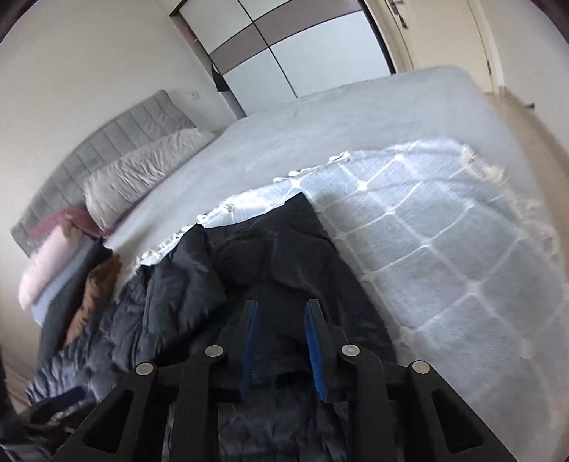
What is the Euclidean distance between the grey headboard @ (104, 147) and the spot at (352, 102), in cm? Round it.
Approximately 170 cm.
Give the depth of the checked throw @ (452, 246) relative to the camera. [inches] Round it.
Approximately 7 in.
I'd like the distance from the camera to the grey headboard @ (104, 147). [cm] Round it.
Approximately 128 cm.
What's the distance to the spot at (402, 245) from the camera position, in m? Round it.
Approximately 0.20 m.
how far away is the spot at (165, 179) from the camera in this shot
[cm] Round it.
Approximately 117 cm.
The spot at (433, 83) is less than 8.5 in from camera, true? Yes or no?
No.
